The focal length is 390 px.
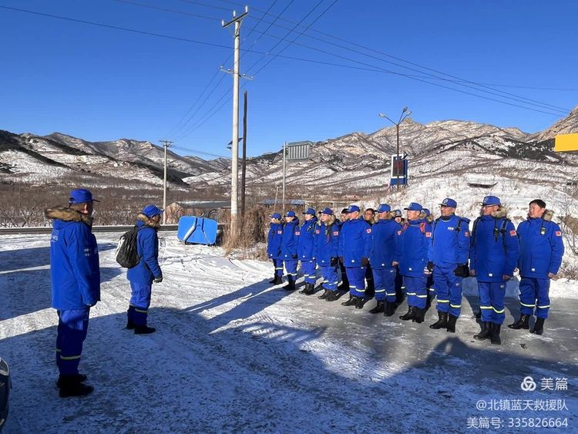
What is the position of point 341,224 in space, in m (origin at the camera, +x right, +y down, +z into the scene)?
(1.16, 0.17, 8.62)

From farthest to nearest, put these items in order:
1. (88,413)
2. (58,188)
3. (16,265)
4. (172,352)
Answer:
(58,188) → (16,265) → (172,352) → (88,413)

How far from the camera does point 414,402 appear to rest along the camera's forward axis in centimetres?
373

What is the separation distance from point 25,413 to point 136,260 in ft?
7.33

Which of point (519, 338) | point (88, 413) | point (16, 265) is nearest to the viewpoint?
point (88, 413)

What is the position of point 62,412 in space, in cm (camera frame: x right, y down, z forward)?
(-202, 174, 345)

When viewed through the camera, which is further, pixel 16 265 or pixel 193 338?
pixel 16 265

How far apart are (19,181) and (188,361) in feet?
251

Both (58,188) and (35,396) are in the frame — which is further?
(58,188)

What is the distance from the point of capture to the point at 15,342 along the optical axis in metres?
5.08

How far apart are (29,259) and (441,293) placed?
11.3 meters

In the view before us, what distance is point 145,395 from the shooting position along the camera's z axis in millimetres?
3811

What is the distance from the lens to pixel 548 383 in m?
4.23

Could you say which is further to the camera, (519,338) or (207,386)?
(519,338)

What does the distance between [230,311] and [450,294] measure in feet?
12.1

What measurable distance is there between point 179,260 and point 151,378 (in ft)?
27.4

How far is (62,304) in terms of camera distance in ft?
12.2

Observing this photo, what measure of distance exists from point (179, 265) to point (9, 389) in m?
8.57

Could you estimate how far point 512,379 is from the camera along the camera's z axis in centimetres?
433

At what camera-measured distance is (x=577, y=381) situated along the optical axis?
4301mm

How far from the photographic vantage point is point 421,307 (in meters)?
6.52

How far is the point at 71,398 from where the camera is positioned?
3.71 m

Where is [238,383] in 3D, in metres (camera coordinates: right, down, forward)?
(-0.53, 1.76, 4.09)
